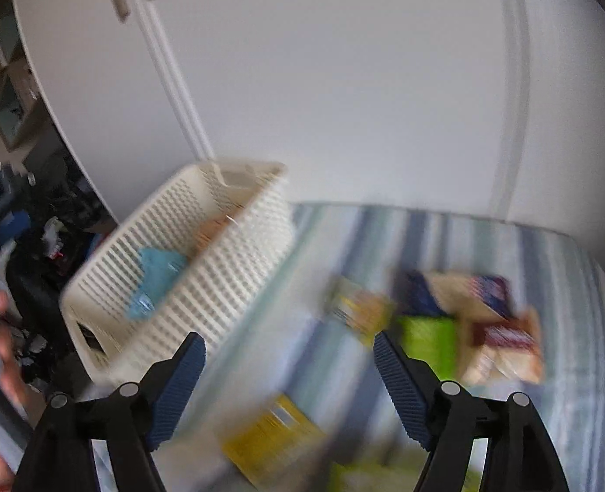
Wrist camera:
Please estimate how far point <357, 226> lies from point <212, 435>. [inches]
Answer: About 10.7 in
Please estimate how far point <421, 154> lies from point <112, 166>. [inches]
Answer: About 21.4 in
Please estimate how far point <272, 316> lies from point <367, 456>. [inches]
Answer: About 6.2 in
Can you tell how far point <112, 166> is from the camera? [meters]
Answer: About 0.432 m
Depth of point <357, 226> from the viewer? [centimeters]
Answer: About 31.9 cm
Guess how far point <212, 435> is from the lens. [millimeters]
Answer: About 176 mm
